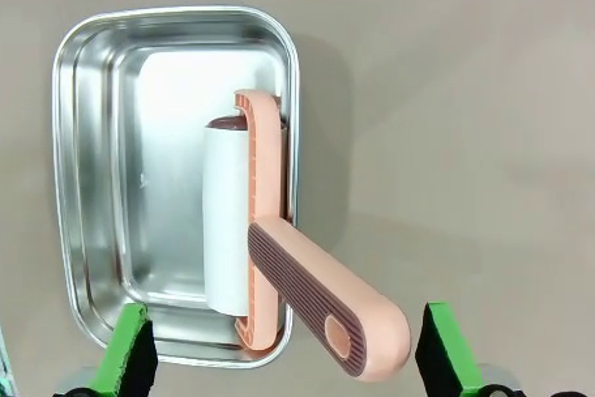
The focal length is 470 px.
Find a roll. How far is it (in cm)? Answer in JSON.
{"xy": [225, 197], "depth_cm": 23.3}
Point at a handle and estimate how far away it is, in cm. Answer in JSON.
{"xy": [362, 328], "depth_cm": 13.0}
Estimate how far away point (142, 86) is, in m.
0.271
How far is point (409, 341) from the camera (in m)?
0.131
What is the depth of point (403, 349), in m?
0.129
